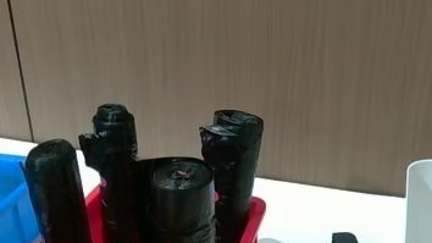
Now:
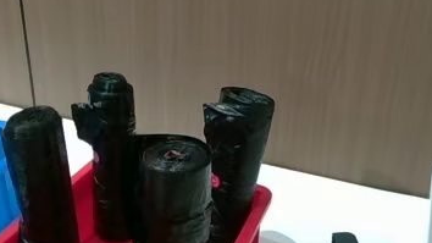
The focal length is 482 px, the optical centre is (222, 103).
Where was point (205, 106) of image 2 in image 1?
[201, 129]
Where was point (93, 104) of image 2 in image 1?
[98, 134]
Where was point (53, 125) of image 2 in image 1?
[69, 155]
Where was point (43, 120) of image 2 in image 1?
[60, 152]
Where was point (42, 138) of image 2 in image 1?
[59, 168]
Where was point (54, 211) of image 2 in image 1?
[72, 234]
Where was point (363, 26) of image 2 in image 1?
[336, 45]
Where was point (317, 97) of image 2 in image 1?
[300, 112]
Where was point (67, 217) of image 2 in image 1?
[84, 239]
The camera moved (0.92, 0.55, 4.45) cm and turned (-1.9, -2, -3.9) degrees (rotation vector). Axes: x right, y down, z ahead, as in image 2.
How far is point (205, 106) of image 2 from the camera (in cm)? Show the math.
Same point in image 1: (201, 129)
Lens distortion: small
Without the rotation = (201, 129) rotated by (1.9, 2, 3.9) degrees = (217, 112)
Disparity in x = 217 - 205 = 12 px
Pixels from centre = 217 - 222 = -5 px
Depth = (focal length · move right - pixels from centre · move ahead) / disparity = (482 · 0.92 - (-5) · 4.45) / 12 = (443.44 - (-22.25)) / 12 = 465.69 / 12 = 38.8 cm
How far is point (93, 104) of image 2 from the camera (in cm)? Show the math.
Same point in image 1: (98, 134)
Lens distortion: small
Without the rotation = (98, 134) rotated by (1.9, 2, 3.9) degrees = (115, 110)
Disparity in x = 115 - 93 = 22 px
Pixels from centre = 115 - 222 = -107 px
Depth = (focal length · move right - pixels from centre · move ahead) / disparity = (482 · 0.92 - (-107) · 4.45) / 22 = (443.44 - (-476.15)) / 22 = 919.59 / 22 = 41.8 cm
